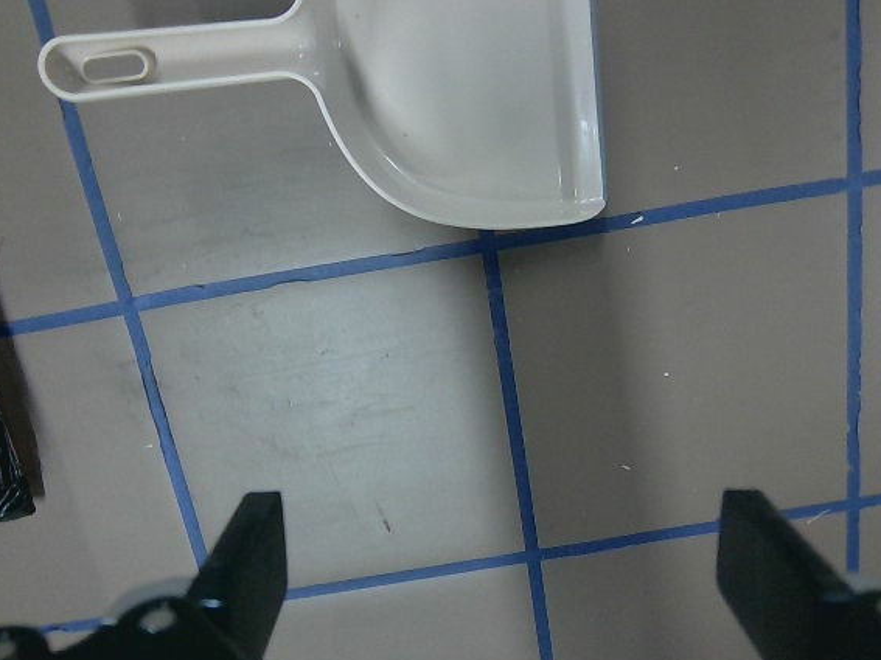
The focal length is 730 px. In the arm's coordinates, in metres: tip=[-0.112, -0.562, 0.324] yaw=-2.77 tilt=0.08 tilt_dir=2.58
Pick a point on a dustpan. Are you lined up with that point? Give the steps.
Dustpan: pixel (443, 59)
Spot straight below the gripper: (456, 248)
Offset right in the picture ≈ -0.006 m
Offset up in the picture ≈ 0.115 m
Picture right, in the arm's axes = (cos(yaw), sin(yaw)) = (cos(-2.77), sin(-2.77)) = (-0.932, -0.363)
Picture up, in the arm's axes = (-sin(yaw), cos(yaw)) = (0.363, -0.932)
Move = offset right × picture right + offset up × picture up = -0.006 × (-0.932, -0.363) + 0.115 × (0.363, -0.932) = (0.047, -0.105) m
Target = tip + move = (-0.112, -0.562) + (0.047, -0.105) = (-0.065, -0.667) m
Distance to move = √(0.047² + (-0.105)²) = 0.115 m
Lined up (within 0.02 m)? 0.115 ≥ 0.02, so no
